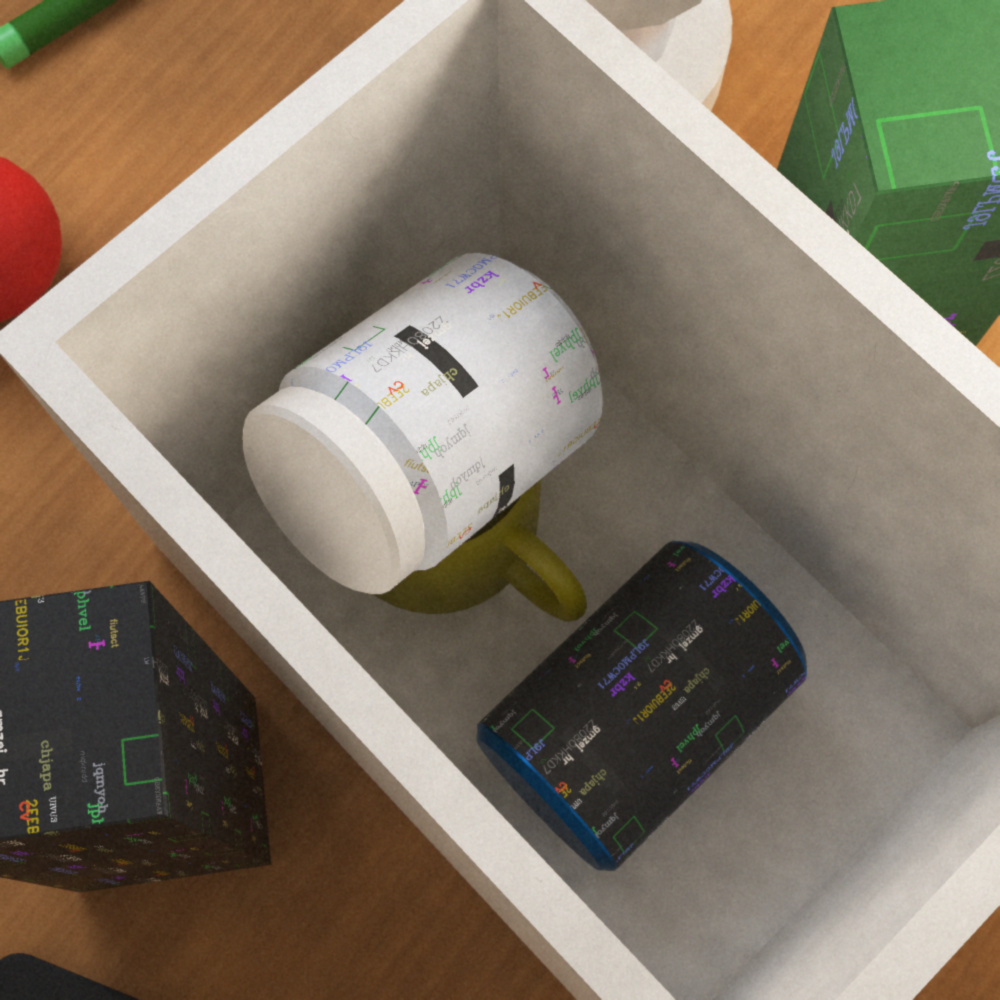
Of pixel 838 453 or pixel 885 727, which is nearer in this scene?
pixel 838 453

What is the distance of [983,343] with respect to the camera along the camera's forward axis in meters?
0.68

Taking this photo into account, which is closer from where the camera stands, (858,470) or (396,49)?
(396,49)

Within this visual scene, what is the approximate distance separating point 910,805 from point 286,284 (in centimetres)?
30.0

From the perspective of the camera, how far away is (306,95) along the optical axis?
1.535 feet

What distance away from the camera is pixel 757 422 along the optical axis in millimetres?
574

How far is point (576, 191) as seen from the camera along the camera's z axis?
552 mm

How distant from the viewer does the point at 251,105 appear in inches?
28.18

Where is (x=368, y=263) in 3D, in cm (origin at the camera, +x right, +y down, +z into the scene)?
(-4.8, -8.6, 56.9)

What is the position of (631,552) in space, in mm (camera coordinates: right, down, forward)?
(54, 22, 651)

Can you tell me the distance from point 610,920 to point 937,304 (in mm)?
265

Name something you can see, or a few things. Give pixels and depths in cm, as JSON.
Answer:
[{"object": "box", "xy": [122, 745], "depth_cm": 43.3}]

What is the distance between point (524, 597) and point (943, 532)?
0.623 feet

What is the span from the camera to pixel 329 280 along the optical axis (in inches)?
21.85

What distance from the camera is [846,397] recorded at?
0.50 meters

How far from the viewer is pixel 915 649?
0.61 metres

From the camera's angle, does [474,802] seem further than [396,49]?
No

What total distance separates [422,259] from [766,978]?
29.0cm
